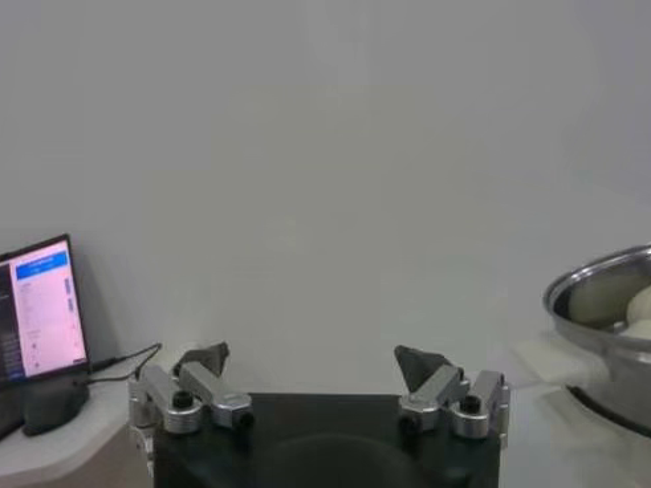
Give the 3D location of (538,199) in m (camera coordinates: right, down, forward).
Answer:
(0.314, -0.065, 0.662)

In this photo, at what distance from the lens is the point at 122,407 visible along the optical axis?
1.748 ft

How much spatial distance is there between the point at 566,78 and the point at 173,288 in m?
0.69

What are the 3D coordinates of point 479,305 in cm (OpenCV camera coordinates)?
(23.8, 9.6, 69.2)

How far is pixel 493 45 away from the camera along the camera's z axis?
0.64 metres

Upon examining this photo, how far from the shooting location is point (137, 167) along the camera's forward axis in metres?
0.73

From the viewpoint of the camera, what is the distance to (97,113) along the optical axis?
28.84 inches

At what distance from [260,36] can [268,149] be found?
0.18 meters

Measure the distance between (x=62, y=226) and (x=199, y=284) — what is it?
0.28 meters

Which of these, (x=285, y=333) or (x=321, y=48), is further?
(x=285, y=333)

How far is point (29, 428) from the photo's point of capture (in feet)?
1.68

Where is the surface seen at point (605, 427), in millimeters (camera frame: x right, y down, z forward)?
(218, 143, 351)

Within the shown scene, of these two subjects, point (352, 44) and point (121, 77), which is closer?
point (352, 44)

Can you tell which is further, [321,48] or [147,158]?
[147,158]

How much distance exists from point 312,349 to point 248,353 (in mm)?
113

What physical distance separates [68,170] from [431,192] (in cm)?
63.0

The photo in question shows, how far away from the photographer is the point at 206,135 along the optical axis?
71.4 centimetres

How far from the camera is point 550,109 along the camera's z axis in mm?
645

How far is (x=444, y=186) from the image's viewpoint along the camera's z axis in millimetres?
677

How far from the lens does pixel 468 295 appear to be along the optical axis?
69.2 cm

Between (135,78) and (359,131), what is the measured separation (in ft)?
1.28
